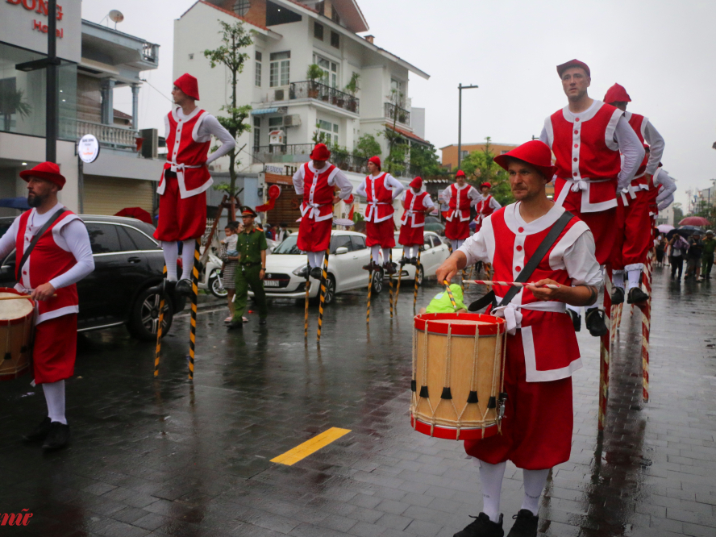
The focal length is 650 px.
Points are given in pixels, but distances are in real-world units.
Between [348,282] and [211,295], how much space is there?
3.66 metres

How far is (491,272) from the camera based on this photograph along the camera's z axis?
20.3 metres

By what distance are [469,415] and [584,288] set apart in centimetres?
90

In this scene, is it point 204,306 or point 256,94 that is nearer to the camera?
point 204,306

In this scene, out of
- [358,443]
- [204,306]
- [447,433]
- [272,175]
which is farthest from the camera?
[272,175]

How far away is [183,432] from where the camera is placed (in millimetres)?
5708

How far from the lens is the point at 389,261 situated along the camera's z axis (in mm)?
13504

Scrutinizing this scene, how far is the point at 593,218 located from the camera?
18.3ft

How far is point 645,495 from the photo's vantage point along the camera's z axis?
14.6ft

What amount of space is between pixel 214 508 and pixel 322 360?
189 inches

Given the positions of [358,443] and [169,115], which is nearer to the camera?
[358,443]

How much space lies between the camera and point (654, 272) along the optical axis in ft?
108

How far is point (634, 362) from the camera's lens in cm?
920

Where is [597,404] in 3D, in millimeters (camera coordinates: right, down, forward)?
(2522, 1434, 6867)

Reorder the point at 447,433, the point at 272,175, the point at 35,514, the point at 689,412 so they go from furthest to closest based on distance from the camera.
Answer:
the point at 272,175 → the point at 689,412 → the point at 35,514 → the point at 447,433

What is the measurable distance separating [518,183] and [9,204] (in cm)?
1849

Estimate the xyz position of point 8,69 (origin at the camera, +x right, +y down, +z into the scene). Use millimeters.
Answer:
(-10678, -6072, 19607)

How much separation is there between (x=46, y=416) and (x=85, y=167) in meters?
19.9

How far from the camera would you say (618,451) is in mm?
5357

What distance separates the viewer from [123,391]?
7141mm

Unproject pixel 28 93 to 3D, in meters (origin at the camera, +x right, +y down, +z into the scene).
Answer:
(-10.34, -5.51, 20.16)

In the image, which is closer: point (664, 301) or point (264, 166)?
point (664, 301)

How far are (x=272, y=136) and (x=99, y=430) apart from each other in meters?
34.4
